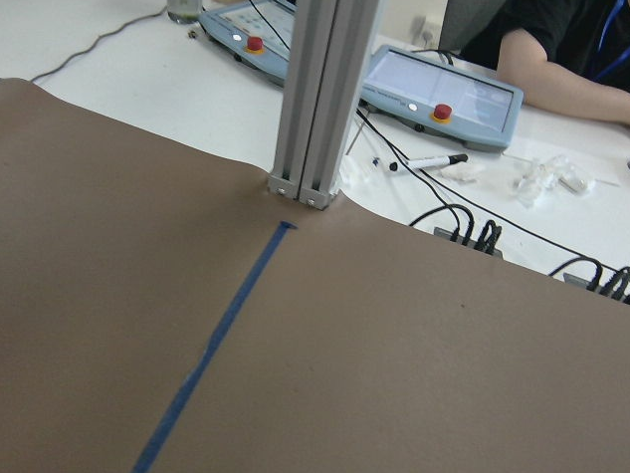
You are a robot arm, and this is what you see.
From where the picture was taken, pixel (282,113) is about 404mm away.
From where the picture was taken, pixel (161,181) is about 469mm away.
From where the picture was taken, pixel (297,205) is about 472mm away.
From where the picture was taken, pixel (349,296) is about 410mm away.
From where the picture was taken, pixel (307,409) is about 337mm away.
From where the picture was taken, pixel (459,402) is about 359mm away.
